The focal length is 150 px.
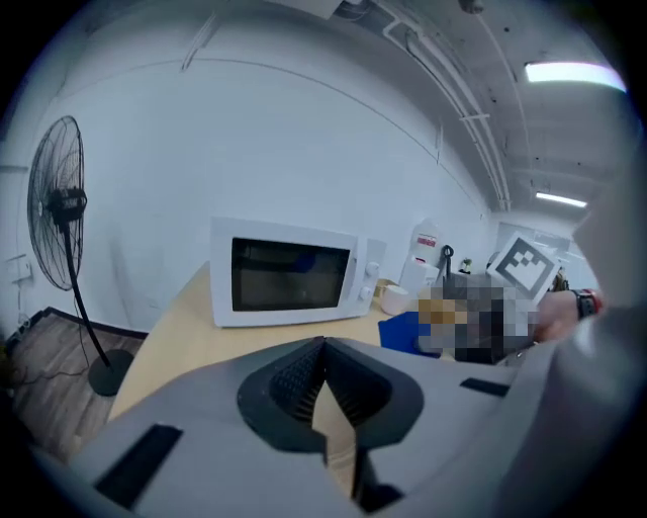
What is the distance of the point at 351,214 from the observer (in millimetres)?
1196

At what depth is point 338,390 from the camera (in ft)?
0.277

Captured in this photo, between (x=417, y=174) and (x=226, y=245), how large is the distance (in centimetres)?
187.9

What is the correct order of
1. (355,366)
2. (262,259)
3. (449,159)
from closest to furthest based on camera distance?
1. (355,366)
2. (262,259)
3. (449,159)

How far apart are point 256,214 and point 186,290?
652 millimetres

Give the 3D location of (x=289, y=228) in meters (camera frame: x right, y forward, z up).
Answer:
(-0.070, 0.306, 0.067)

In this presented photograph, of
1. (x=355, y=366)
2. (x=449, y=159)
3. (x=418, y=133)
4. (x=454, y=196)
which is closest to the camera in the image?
(x=355, y=366)

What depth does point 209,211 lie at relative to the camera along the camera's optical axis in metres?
0.805

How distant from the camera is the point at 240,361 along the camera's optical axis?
2.71 inches

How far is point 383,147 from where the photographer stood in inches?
45.77

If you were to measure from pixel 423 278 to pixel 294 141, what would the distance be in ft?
5.409

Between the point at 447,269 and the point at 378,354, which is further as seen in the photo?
the point at 447,269

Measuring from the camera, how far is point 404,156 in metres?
1.275

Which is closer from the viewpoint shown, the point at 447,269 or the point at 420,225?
the point at 420,225

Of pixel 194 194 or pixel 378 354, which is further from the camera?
pixel 194 194

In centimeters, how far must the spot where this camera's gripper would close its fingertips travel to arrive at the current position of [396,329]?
13.8

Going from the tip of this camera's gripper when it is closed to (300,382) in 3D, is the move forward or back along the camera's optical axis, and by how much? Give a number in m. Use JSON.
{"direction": "back", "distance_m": 0.036}

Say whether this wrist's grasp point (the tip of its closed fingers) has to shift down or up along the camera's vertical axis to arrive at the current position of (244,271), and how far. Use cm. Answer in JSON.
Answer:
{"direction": "up", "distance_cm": 3.1}

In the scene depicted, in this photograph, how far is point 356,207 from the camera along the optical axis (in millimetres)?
1197

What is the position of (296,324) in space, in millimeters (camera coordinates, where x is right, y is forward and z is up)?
(-74, 398, -174)

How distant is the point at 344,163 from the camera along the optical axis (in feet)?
3.497

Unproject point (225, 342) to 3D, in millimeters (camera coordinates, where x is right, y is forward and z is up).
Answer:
(-214, 278, -179)

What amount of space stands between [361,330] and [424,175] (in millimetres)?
1875

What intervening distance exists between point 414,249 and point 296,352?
1785 millimetres

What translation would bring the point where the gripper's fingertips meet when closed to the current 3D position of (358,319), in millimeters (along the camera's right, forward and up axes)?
(104, 362, -136)

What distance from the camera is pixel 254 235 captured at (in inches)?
11.18

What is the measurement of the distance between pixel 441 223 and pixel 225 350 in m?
2.438
